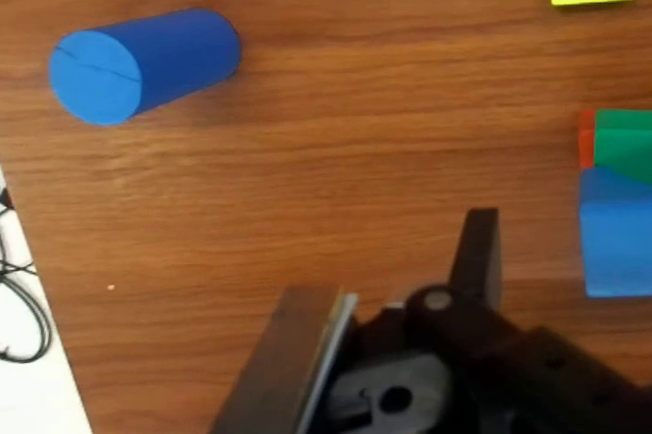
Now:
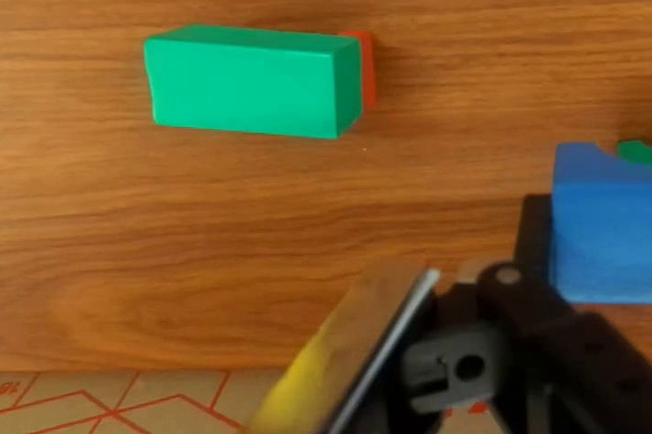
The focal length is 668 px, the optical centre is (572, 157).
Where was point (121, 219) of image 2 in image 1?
hidden
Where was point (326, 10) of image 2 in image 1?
out of view
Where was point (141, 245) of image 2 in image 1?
hidden
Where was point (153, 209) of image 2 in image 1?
hidden
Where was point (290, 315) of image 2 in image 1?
hidden
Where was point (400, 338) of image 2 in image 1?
on the gripper
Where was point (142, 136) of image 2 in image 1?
hidden
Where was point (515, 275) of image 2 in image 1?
on the gripper
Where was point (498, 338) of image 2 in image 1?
on the gripper
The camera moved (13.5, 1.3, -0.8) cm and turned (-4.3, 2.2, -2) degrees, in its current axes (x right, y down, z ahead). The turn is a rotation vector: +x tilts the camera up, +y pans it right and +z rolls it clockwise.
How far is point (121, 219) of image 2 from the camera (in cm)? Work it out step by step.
Match in image 1: hidden, so can't triangulate
Depth by eye ≈ 30.7 cm
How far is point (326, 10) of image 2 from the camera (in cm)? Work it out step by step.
Match in image 1: out of view, so can't triangulate
Depth by eye ≈ 26.9 cm
